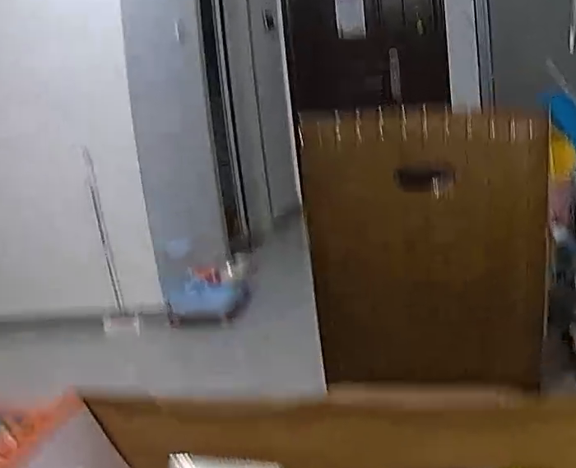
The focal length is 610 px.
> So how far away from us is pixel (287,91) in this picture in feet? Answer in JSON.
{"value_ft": 15.0}
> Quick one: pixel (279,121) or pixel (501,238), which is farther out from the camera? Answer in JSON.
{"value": "pixel (279,121)"}
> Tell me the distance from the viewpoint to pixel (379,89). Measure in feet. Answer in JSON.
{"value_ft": 14.4}
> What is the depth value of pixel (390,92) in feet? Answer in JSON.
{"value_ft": 14.4}
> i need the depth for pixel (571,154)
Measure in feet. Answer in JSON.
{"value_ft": 7.0}
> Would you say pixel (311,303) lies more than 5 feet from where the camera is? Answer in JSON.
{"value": true}
